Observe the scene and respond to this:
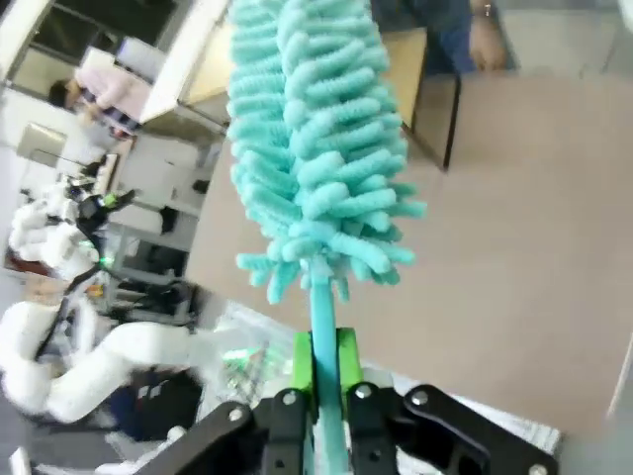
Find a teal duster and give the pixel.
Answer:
(312, 130)

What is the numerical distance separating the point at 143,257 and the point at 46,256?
1.901 meters

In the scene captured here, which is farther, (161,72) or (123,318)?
(123,318)

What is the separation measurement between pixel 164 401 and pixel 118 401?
327 millimetres

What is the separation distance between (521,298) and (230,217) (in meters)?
0.803

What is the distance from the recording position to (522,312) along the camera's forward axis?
0.494 meters

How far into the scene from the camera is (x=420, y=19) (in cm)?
58.6

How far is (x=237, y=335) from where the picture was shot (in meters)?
1.068

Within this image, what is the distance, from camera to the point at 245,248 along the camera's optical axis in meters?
0.952

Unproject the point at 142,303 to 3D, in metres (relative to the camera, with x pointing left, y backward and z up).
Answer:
(1.321, -2.465, -0.446)

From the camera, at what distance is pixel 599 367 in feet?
1.281

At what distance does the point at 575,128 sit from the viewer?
47.3 centimetres

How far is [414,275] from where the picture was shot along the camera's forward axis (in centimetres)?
63.1

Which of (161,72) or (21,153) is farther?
(21,153)

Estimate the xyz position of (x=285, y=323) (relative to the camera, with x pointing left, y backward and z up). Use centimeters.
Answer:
(7.2, -80.2, -18.0)

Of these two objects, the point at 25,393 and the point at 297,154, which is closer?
the point at 297,154

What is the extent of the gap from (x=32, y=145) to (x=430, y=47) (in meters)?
5.895

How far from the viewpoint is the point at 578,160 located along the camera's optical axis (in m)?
0.467
